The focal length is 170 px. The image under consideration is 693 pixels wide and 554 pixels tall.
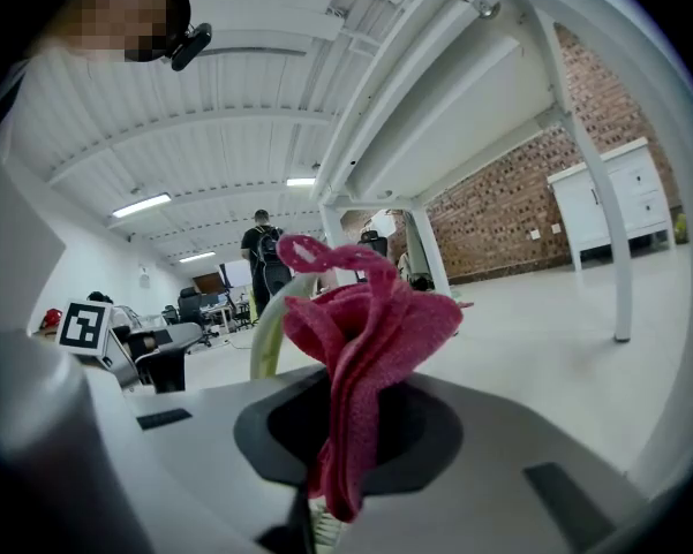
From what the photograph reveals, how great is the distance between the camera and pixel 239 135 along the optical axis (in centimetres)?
191.9

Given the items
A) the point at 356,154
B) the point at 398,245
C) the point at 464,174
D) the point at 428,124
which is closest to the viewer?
the point at 428,124

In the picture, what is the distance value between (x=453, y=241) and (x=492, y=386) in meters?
2.352

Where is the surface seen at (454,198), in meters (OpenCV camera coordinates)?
(1.498, -1.092, 2.062)

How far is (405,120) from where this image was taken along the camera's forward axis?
0.276 meters

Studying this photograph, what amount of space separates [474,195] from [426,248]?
181.8 cm

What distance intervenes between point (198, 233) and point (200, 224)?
0.529 m

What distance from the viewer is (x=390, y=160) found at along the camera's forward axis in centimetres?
35.7

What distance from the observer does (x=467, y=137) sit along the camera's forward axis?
1.151ft

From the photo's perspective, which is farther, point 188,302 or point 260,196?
point 260,196

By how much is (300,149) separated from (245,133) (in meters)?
0.990

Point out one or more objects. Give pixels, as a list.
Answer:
- cloth [362,328]
- handle [269,325]

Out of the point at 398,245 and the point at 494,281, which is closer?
the point at 494,281

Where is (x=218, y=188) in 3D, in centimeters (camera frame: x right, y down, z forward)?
(-257.5, -178.9, 282.5)

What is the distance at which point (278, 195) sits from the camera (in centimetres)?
379.7

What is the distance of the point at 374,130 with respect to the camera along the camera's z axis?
1.018 feet

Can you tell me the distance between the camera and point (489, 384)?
36.8cm

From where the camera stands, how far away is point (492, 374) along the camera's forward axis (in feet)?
1.301
